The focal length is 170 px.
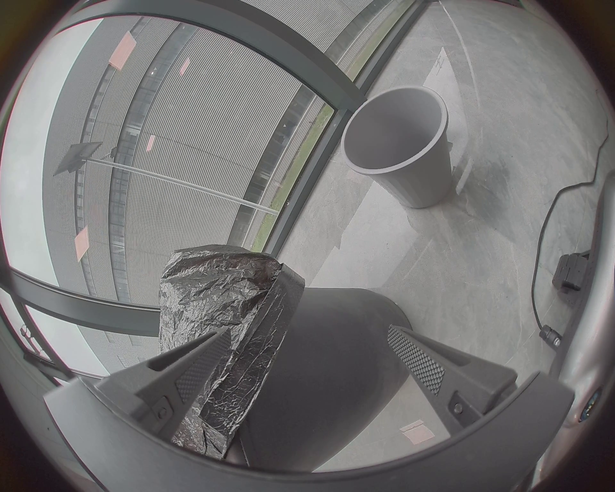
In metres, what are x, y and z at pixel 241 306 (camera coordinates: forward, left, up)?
(0.124, 0.053, -0.048)

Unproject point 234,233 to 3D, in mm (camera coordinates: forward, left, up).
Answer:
(800, 366, 65)

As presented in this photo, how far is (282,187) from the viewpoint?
2.620 feet

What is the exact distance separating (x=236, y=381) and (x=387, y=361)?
0.730 feet

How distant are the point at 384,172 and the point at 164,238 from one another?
2.845 feet

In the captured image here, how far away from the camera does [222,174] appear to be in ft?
2.035

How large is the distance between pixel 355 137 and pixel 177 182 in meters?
0.666

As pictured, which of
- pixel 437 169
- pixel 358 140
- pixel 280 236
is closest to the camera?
pixel 437 169

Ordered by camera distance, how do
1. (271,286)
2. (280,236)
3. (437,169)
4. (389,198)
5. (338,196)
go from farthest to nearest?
1. (280,236)
2. (338,196)
3. (389,198)
4. (437,169)
5. (271,286)

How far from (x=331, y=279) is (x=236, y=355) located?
0.524 m

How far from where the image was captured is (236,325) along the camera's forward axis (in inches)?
4.54

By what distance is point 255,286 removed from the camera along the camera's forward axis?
137 mm

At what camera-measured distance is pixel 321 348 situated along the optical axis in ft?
0.505

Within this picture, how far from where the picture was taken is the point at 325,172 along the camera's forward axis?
73.0 cm

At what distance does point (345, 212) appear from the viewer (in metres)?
0.609

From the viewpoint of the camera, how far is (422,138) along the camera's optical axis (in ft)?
1.063

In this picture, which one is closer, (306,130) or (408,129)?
(408,129)

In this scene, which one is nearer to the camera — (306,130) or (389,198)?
(389,198)

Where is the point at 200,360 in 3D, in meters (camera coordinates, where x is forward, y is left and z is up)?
(0.056, 0.047, -0.050)

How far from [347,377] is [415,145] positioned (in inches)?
20.89

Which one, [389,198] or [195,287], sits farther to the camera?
[389,198]

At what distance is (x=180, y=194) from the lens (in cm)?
56.8

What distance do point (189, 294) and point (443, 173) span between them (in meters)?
0.473
